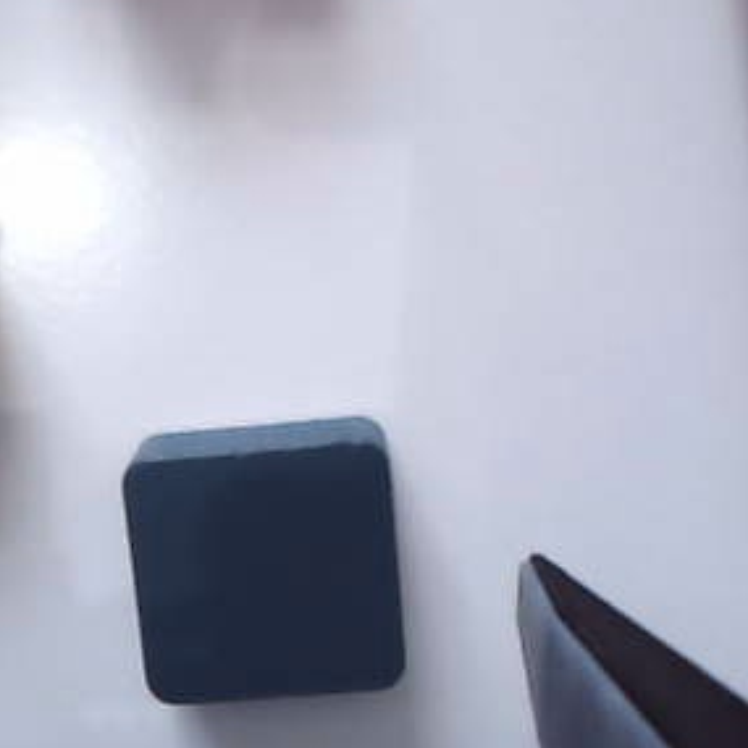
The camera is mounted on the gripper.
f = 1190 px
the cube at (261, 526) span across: 2.9 centimetres
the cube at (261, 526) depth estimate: 13.4 centimetres
